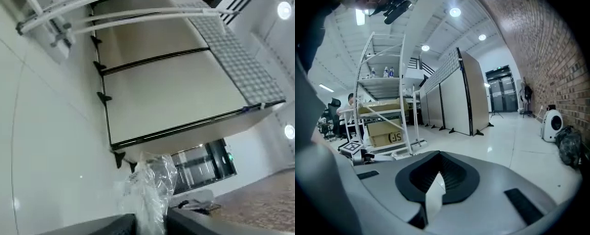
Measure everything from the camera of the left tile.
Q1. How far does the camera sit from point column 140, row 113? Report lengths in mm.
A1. about 1366 mm

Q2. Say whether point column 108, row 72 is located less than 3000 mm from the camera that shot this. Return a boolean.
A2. true

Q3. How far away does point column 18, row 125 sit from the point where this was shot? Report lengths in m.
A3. about 0.378 m

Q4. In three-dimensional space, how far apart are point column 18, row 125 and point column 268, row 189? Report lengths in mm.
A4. about 4914 mm

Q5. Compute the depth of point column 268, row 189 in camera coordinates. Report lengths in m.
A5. about 3.178 m

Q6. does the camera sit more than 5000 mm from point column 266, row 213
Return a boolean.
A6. false

